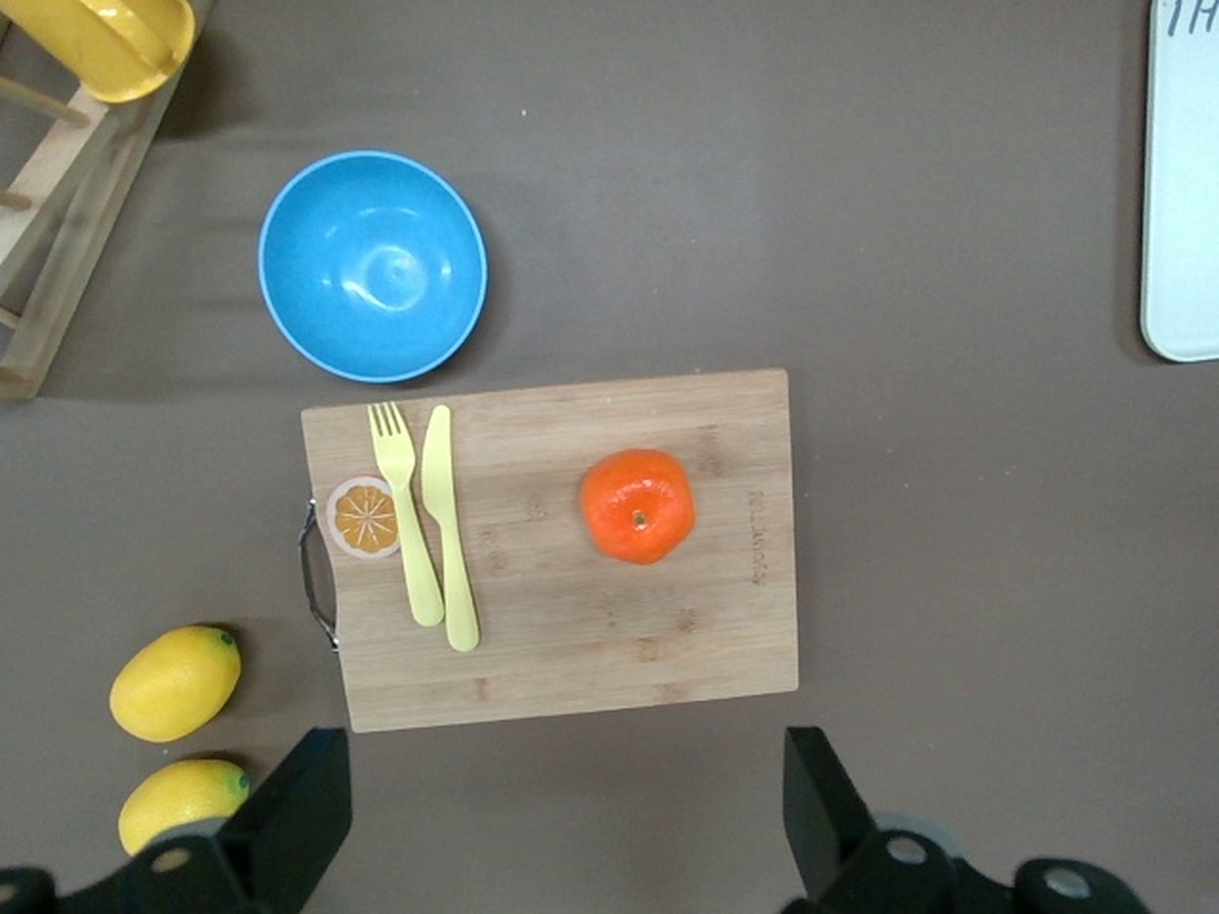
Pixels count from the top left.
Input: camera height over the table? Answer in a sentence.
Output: The camera is at 51.2 cm.
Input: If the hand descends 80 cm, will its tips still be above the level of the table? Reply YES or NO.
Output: NO
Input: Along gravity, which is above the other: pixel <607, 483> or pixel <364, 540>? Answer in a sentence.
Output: Pixel <607, 483> is higher.
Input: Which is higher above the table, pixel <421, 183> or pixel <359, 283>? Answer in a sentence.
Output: It's pixel <421, 183>.
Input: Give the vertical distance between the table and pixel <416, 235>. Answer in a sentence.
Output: Its height is 1.8 cm.
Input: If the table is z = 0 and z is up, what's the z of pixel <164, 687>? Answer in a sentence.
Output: It's 5.3 cm up.
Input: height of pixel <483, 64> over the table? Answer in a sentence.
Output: Its height is 0.0 cm.
